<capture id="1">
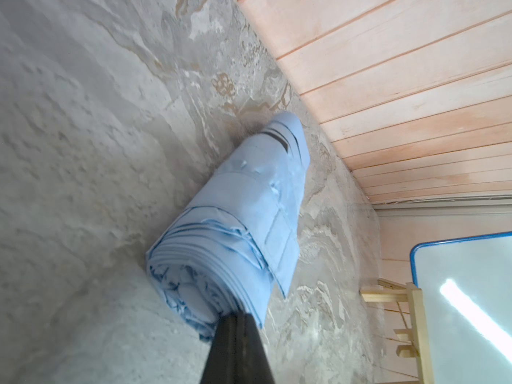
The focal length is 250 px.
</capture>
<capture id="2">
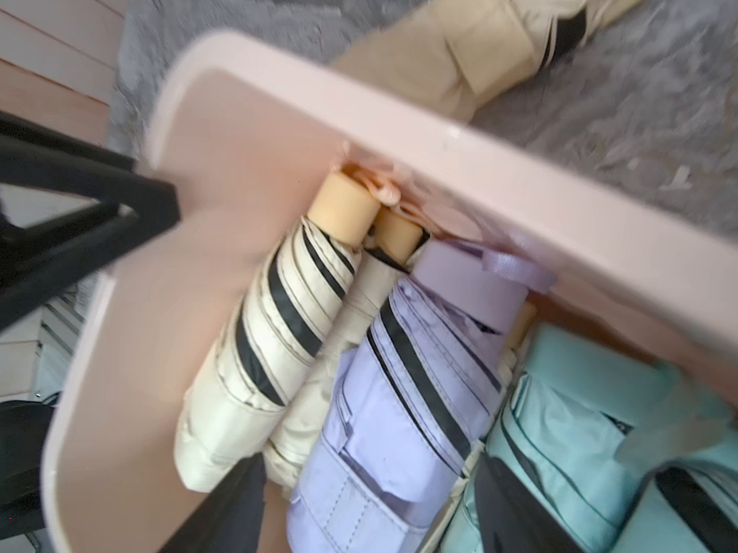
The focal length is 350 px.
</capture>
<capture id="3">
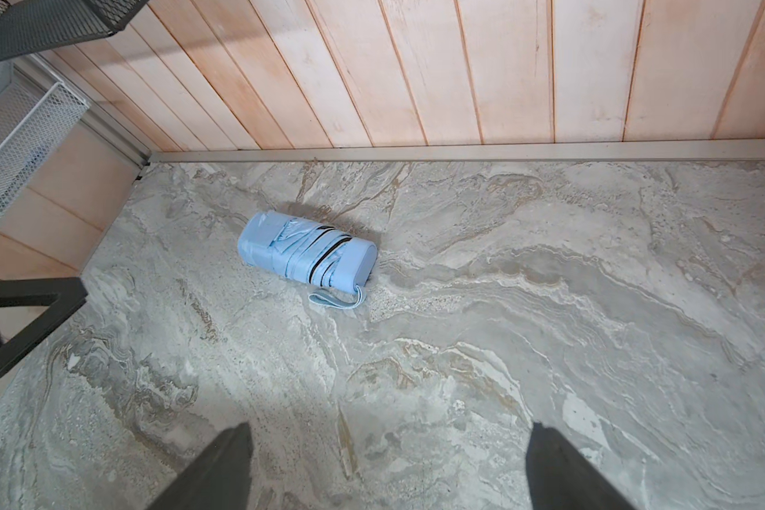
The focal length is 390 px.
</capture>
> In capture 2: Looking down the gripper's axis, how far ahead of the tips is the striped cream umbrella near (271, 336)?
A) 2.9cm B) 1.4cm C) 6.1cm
C) 6.1cm
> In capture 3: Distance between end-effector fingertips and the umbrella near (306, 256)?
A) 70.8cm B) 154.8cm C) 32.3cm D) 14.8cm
C) 32.3cm
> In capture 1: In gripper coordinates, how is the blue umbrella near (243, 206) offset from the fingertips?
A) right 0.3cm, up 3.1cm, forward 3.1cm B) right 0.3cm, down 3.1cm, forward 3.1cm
A) right 0.3cm, up 3.1cm, forward 3.1cm
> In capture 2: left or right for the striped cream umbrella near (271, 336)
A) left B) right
A) left
